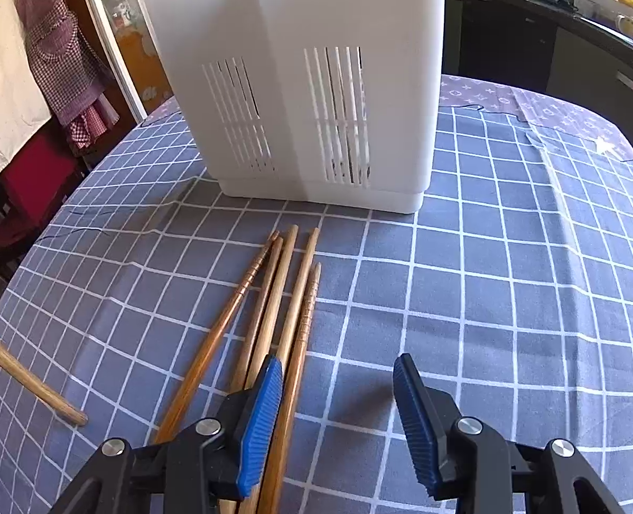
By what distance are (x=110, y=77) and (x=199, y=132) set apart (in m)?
1.114

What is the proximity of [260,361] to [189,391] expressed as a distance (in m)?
0.037

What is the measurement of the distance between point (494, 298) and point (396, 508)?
0.103m

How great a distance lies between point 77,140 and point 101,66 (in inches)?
12.54

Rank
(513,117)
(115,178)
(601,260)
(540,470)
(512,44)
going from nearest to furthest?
(540,470) < (601,260) < (513,117) < (115,178) < (512,44)

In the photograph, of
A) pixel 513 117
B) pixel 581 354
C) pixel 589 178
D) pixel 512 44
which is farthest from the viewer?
pixel 512 44

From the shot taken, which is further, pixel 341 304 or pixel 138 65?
pixel 138 65

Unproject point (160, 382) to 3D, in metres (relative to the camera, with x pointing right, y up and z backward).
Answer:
(-0.076, -0.059, -0.136)

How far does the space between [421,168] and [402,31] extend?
2.73 inches

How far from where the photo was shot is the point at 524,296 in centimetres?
13.4

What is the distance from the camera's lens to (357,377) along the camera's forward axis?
0.412ft

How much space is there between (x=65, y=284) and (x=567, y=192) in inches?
14.59

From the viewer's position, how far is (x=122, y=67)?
2.726ft

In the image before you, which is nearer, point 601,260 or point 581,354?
point 581,354

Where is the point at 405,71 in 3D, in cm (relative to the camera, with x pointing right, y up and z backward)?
(3.4, 7.4, -11.0)

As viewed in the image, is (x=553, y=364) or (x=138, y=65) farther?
(x=138, y=65)

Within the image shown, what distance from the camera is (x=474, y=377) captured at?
11.6 centimetres

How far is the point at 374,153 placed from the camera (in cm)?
14.9

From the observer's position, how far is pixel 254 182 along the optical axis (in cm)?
19.2

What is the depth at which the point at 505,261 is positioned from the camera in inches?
5.85

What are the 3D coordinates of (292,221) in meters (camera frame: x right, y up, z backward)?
(-0.014, 0.021, -0.188)

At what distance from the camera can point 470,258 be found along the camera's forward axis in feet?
0.502

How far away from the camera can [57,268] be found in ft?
0.690
